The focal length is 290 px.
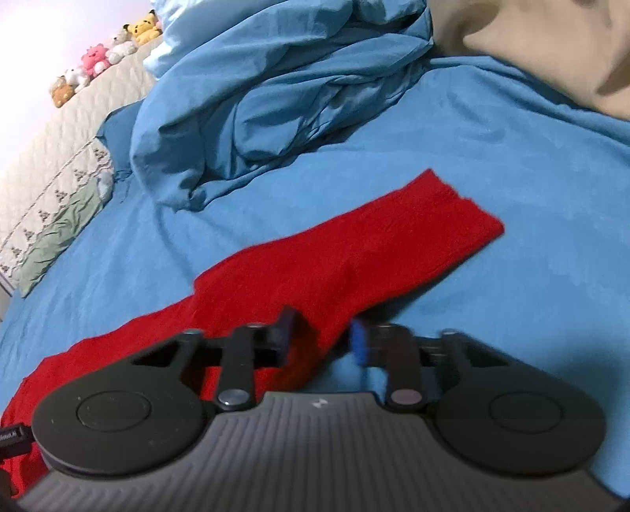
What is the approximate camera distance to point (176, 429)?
46mm

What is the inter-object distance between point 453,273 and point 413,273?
21 mm

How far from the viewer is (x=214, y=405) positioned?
2.26 inches

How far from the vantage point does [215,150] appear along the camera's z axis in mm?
287

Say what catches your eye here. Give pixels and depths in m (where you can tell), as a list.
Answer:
- beige cover (551,47)
- red garment (354,244)
- bunched blue duvet (275,98): 0.277 m

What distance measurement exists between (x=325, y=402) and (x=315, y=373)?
6.0 centimetres

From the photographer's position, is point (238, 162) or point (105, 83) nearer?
point (238, 162)

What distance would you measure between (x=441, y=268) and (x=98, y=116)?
155.4 centimetres

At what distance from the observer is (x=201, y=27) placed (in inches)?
11.52

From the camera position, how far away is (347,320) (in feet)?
0.405

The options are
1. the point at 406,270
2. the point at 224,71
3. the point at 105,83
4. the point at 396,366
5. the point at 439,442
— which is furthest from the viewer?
the point at 105,83

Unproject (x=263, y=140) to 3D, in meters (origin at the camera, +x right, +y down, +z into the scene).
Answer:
(-0.061, -0.117, 0.289)

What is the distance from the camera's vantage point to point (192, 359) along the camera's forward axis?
73mm

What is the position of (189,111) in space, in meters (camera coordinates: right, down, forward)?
(-0.134, -0.142, 0.252)

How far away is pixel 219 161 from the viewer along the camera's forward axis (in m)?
0.291

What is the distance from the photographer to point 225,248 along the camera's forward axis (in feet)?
0.716

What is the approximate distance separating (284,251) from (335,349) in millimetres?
64

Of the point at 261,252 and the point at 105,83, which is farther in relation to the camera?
the point at 105,83
